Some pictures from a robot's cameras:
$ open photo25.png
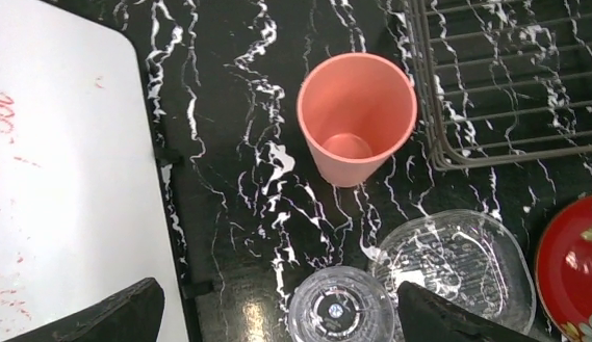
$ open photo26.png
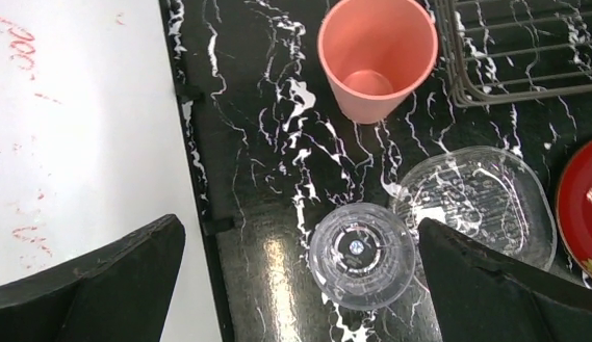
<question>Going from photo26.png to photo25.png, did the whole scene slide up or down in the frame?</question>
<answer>down</answer>
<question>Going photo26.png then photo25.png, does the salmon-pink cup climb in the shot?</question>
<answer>no</answer>
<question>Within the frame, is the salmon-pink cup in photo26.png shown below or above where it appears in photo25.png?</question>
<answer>above</answer>
